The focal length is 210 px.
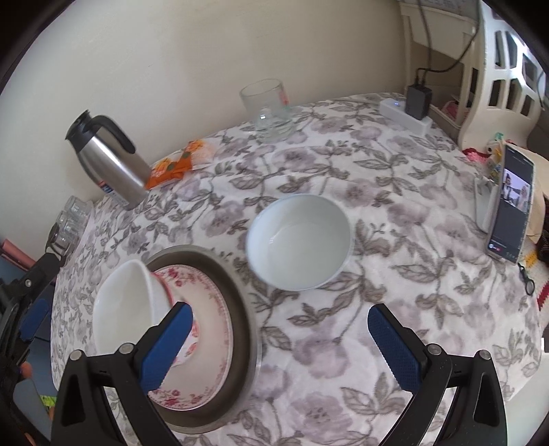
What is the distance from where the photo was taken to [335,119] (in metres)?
0.379

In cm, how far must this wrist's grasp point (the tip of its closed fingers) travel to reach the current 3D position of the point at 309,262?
11.9

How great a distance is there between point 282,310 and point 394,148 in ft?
1.071

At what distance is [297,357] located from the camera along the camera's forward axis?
0.698 ft

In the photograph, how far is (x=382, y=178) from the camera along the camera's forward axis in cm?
28.7

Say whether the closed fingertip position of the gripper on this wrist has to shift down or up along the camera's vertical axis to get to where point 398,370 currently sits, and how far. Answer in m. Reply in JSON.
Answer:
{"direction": "down", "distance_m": 0.019}

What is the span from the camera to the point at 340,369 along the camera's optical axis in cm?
19.3

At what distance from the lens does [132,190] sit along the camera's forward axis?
0.402 meters

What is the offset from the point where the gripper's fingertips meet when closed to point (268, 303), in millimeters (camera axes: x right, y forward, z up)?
(-13, 123, -39)

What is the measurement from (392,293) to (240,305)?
17.2 centimetres

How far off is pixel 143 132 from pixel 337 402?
0.703 meters

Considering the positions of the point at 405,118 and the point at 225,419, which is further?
the point at 405,118

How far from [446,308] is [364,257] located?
129mm

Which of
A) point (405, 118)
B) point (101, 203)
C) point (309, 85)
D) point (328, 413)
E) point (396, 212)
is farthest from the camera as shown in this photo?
point (101, 203)

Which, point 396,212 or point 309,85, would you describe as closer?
point 396,212

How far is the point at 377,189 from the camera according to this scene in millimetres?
268

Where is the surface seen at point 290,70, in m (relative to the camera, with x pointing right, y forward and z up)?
(0.028, 0.385, 0.416)

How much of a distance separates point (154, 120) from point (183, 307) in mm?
560

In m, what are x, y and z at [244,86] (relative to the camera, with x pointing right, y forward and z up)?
(-0.082, 0.409, 0.381)

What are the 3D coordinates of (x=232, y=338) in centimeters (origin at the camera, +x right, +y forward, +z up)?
(-4.5, 18.6, -9.3)

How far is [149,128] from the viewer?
1.431ft

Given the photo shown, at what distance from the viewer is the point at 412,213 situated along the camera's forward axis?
0.247 meters

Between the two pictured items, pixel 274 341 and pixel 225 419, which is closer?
pixel 225 419

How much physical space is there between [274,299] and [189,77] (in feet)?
1.692

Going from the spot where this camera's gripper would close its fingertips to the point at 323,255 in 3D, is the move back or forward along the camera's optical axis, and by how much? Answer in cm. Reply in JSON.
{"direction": "forward", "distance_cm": 11.0}

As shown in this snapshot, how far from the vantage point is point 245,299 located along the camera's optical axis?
0.646ft

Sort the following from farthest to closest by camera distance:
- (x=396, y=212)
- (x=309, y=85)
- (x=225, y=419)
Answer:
(x=309, y=85), (x=396, y=212), (x=225, y=419)
